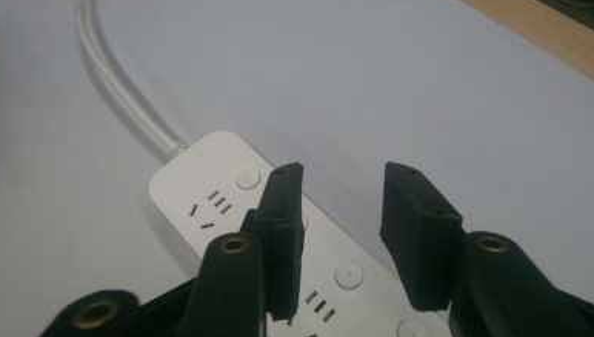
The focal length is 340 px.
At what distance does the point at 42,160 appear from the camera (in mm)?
258

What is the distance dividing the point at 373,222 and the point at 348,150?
60 millimetres

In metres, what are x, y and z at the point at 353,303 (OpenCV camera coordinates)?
(0.029, 0.070, 0.171)

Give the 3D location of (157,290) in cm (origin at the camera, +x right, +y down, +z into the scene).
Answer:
(-8.6, 7.5, 20.8)

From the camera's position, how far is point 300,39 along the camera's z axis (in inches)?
12.50

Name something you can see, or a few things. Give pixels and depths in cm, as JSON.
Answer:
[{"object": "strip", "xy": [213, 205], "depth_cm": 20.2}]

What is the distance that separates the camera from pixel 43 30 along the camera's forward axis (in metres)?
0.333

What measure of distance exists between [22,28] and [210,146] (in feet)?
0.884

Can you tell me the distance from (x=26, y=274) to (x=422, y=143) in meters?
0.284

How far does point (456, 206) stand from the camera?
23.0 cm

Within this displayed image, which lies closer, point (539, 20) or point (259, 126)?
point (259, 126)

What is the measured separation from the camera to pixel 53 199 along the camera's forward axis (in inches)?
9.48

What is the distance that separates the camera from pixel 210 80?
29.4cm

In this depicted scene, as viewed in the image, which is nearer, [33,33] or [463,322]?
[463,322]

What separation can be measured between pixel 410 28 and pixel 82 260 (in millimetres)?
331

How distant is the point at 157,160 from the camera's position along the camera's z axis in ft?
0.836

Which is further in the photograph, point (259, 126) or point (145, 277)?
point (259, 126)

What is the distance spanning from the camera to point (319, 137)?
26.2 centimetres
